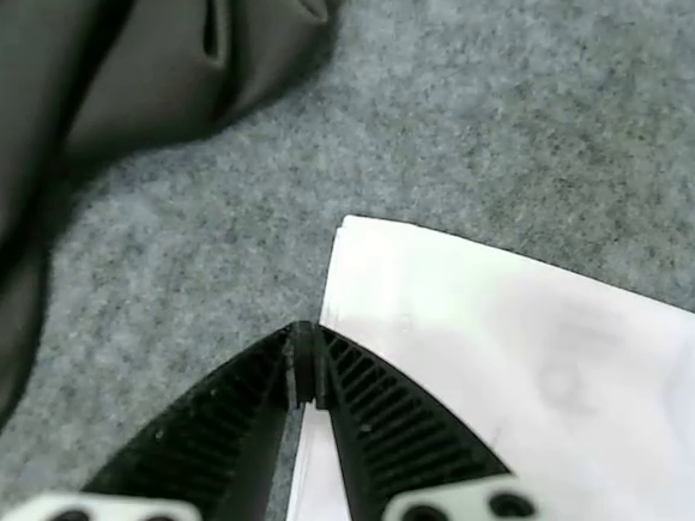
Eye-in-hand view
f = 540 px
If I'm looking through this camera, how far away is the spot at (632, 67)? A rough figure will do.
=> Maybe 0.15 metres.
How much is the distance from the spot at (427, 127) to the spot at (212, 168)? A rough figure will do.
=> About 0.06 metres, straight-line.
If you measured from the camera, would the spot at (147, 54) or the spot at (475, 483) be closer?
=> The spot at (475, 483).
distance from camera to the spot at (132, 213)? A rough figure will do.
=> That's 0.13 metres.
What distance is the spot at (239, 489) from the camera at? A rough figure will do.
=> That's 0.08 metres.
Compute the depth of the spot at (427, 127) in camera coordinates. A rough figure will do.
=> 0.14 metres from the camera.
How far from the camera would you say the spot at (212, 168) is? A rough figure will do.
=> It's roughly 0.14 metres from the lens.
